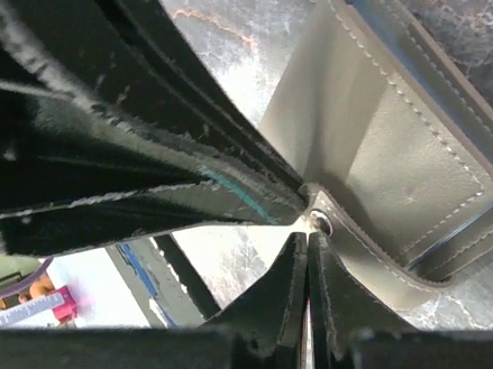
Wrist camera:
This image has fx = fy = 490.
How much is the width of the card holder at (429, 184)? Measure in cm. 7.5 cm
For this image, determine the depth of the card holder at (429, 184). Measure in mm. 121 mm
